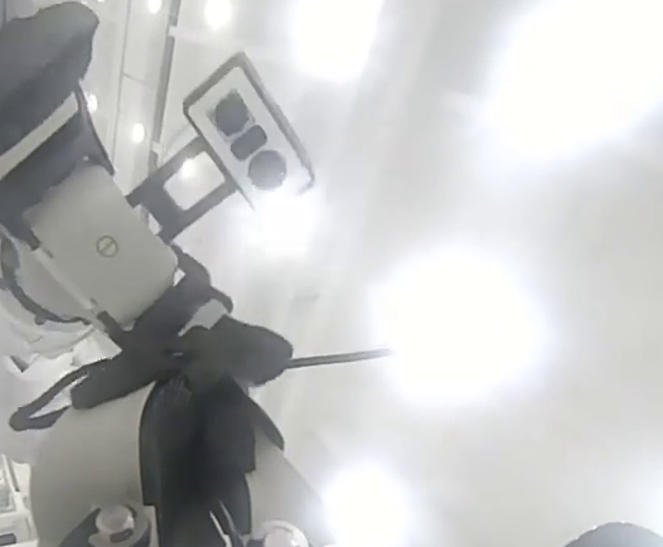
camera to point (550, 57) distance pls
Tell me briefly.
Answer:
12.2 feet.
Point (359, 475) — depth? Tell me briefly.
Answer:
14.0 feet or so.
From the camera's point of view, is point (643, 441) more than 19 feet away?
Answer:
no
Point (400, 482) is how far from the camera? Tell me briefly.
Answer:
Around 13.3 feet.
